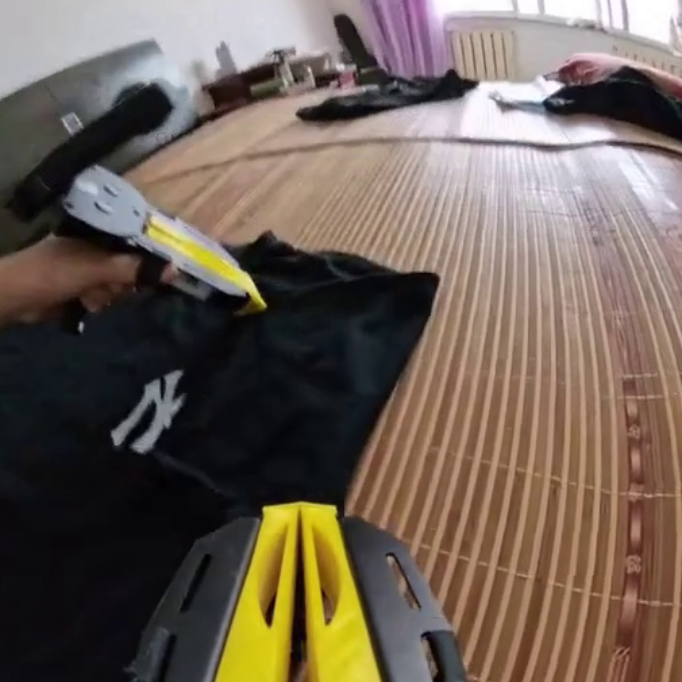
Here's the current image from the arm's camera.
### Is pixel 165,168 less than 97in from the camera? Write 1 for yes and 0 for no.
1

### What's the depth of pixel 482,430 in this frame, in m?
0.316m from the camera.

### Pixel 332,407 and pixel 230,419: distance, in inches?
About 4.3in apart.

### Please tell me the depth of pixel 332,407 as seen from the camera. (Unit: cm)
Around 35.1cm.

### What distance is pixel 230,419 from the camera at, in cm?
Its depth is about 37.1cm.

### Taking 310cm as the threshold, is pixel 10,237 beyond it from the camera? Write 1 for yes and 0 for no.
0

